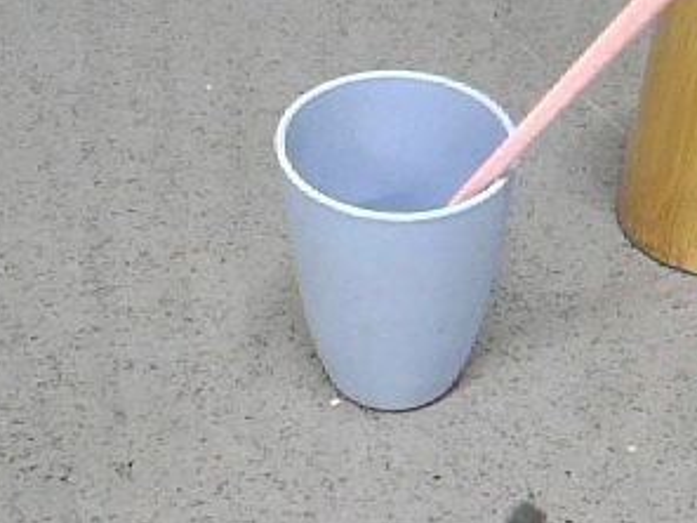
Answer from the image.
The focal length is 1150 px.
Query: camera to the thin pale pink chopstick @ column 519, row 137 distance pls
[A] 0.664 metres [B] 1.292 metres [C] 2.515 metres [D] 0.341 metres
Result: D
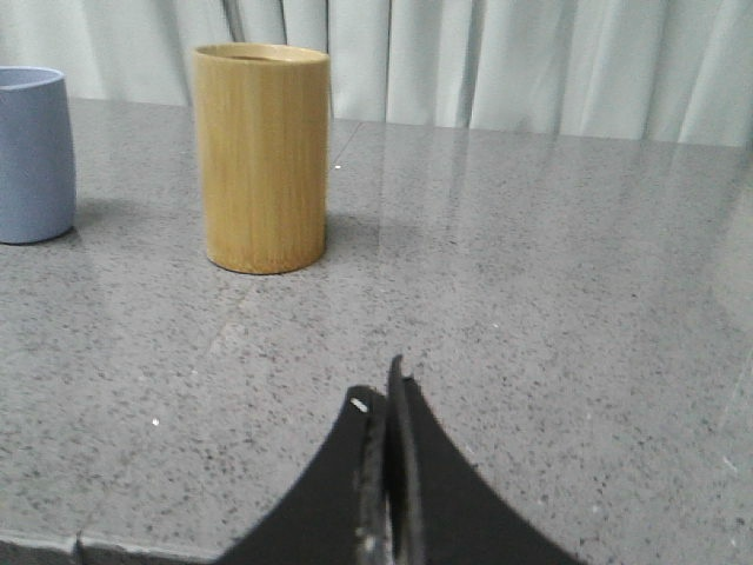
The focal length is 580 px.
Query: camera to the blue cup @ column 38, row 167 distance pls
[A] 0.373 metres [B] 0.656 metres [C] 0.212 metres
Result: A
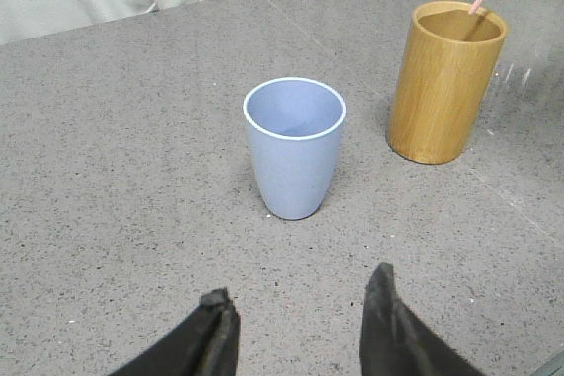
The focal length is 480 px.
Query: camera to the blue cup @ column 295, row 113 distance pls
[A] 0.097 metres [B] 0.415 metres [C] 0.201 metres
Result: B
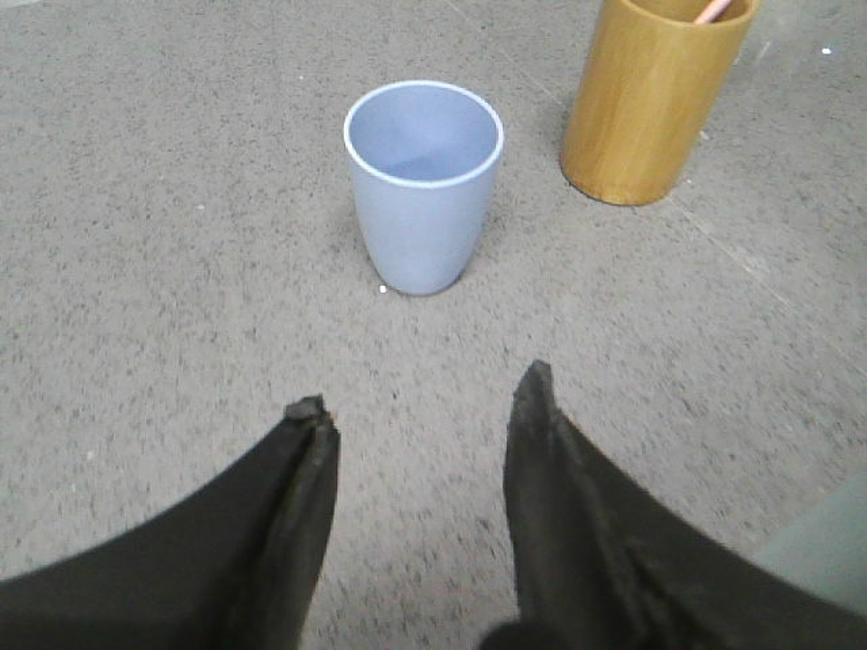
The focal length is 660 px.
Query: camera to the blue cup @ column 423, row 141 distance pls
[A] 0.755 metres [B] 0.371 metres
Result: B
